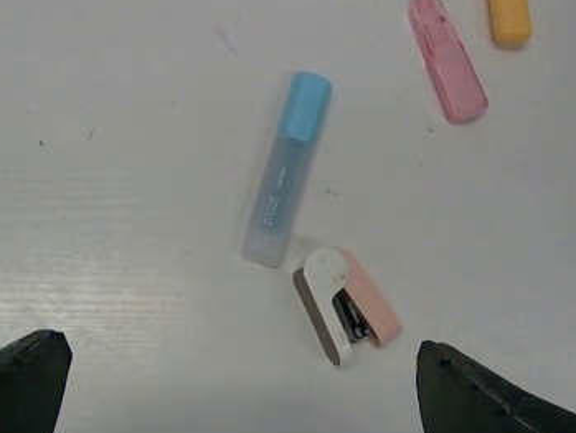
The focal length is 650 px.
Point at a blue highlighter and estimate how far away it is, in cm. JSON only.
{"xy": [284, 180], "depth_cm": 37.1}
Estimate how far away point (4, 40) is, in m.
0.366
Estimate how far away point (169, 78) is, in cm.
37.9
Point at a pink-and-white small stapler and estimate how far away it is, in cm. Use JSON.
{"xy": [347, 306], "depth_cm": 35.7}
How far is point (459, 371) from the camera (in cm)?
11.8
